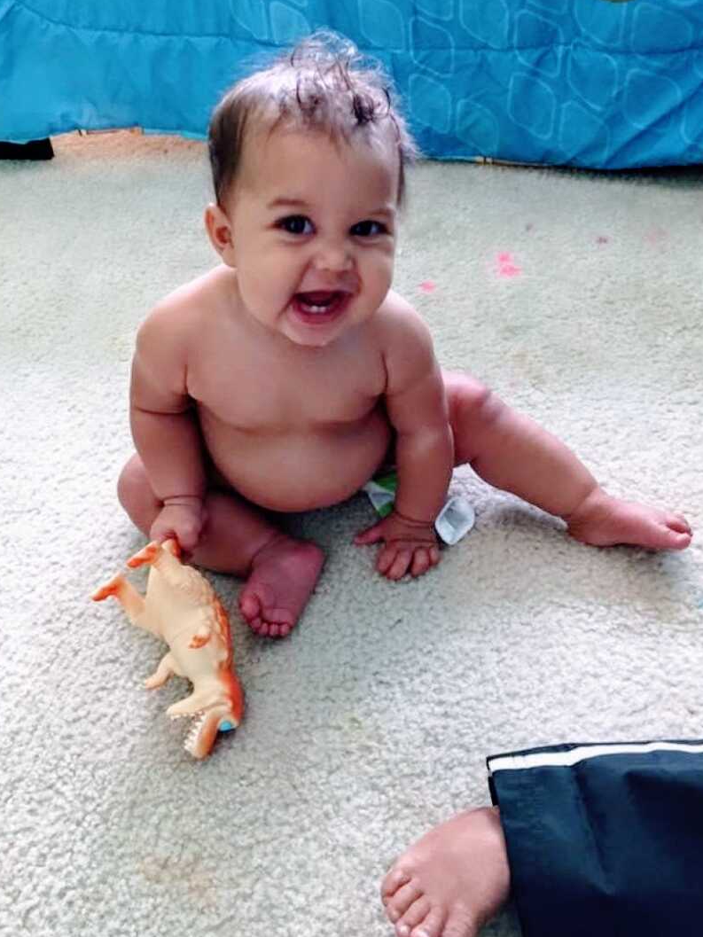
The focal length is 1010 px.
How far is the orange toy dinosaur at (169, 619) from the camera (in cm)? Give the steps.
Edges: (131, 557), (235, 730)
Physical size ≈ 13.5 cm
Size in pixels = √((235 - 131)² + (730 - 557)²) = 202 px
Distance = focal length × physical size / size in pixels = 1010 × 13.5 / 202 = 67.5 cm
